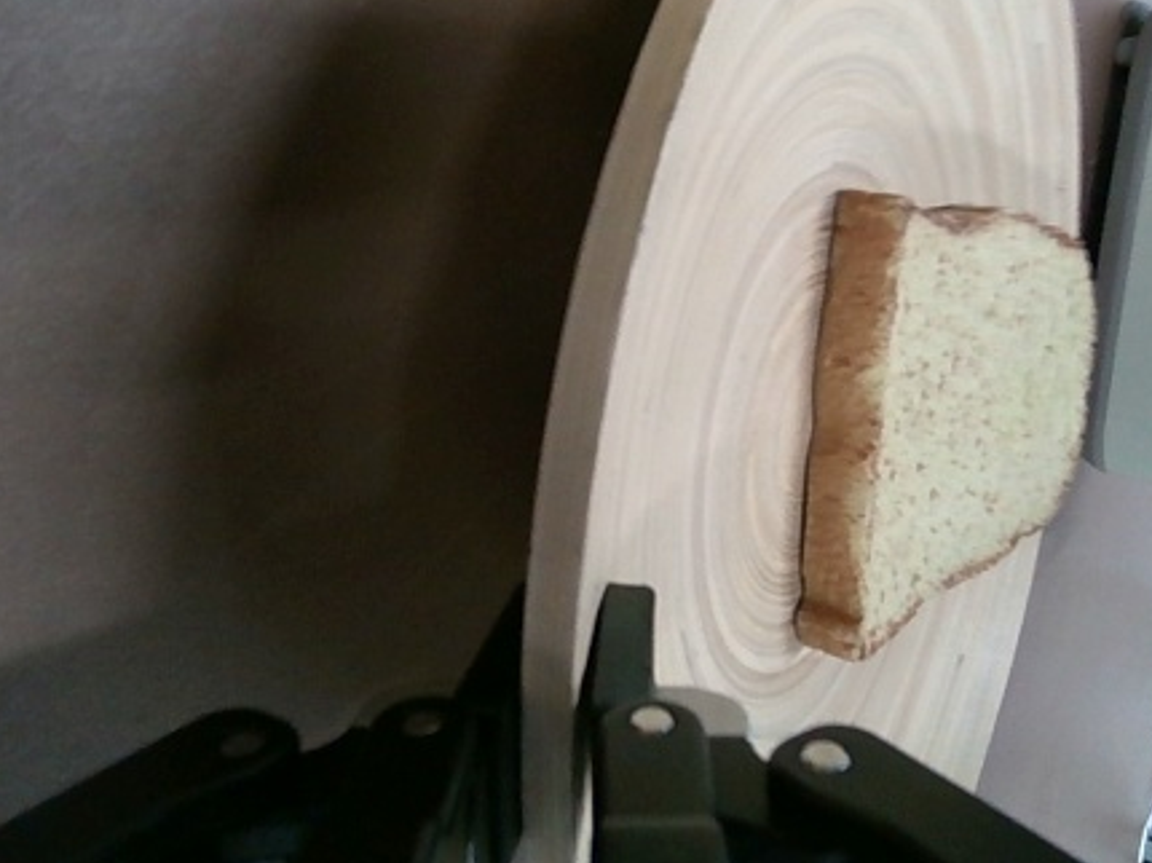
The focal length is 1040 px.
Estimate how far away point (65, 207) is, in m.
0.12
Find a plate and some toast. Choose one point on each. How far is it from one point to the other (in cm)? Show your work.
Plate: pixel (845, 172), depth ≈ 24.4 cm
Toast: pixel (952, 416), depth ≈ 28.0 cm
Gap in the image plane ≈ 7.2 cm
Depth gap = 28.0 - 24.4 = 3.6 cm
Distance = √(gap in the image plane² + depth gap²) = √(7.2² + 3.6²) = 8.0 cm
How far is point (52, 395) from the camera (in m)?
0.13
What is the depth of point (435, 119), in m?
0.17
